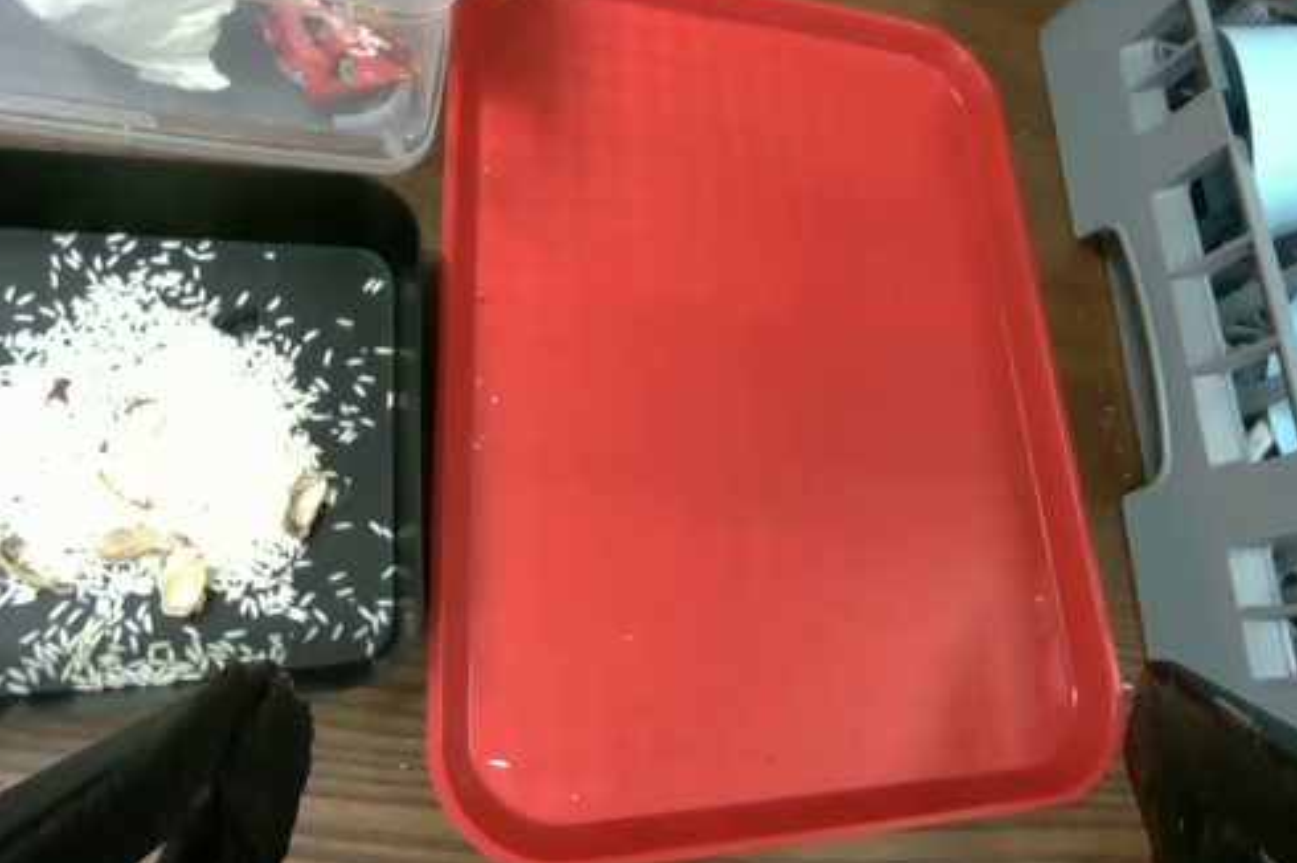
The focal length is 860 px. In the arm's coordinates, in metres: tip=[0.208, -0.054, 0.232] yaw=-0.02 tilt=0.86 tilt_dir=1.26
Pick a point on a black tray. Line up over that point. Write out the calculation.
Black tray: pixel (3, 191)
Where the gripper would land: (501, 719)
Offset right in the picture ≈ -0.189 m
Offset up in the picture ≈ 0.172 m
Picture right, in the arm's axes = (cos(yaw), sin(yaw)) = (cos(-0.02), sin(-0.02)) = (1.000, -0.020)
Picture up, in the arm's axes = (-sin(yaw), cos(yaw)) = (0.020, 1.000)
Move = offset right × picture right + offset up × picture up = -0.189 × (1.000, -0.020) + 0.172 × (0.020, 1.000) = (-0.186, 0.176) m
Target = tip + move = (0.208, -0.054) + (-0.186, 0.176) = (0.022, 0.122) m
Distance to move = √((-0.186)² + 0.176²) = 0.256 m
Lined up to begin with (within 0.02 m)? 0.256 ≥ 0.02, so no
